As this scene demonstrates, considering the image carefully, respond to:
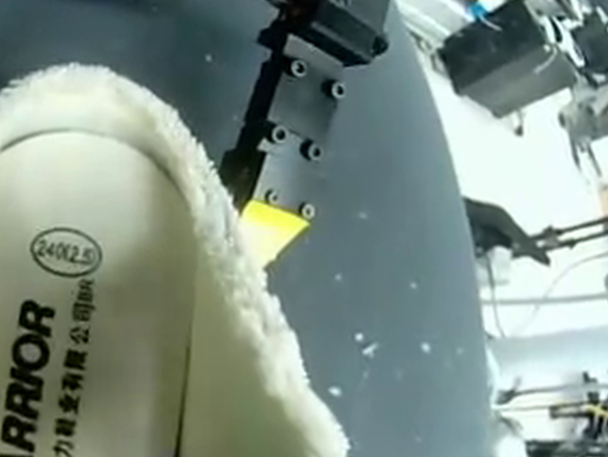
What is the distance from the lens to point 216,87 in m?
0.180

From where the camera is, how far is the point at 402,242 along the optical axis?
0.225 metres

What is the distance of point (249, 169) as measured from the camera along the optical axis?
0.119 metres

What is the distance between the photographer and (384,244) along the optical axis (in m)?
0.215

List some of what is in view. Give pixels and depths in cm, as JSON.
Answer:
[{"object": "insole", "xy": [50, 384], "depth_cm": 8.6}]

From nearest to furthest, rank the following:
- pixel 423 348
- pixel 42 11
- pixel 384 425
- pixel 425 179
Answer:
pixel 42 11, pixel 384 425, pixel 423 348, pixel 425 179

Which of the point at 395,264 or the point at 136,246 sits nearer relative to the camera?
the point at 136,246

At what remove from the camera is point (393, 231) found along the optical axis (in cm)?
22.3

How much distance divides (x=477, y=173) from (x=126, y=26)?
2.083 m

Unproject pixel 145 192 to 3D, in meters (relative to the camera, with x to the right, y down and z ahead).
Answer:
(-0.039, -0.010, 0.109)

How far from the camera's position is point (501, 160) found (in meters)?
2.316

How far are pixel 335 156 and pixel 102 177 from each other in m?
0.127

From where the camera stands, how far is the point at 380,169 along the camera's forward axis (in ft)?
0.763

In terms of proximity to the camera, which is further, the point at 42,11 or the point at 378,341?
the point at 378,341

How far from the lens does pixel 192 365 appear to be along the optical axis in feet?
0.318

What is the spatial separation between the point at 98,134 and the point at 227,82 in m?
0.090

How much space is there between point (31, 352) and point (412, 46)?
32.3 cm

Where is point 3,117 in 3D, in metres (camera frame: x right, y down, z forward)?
(-0.061, -0.028, 0.081)
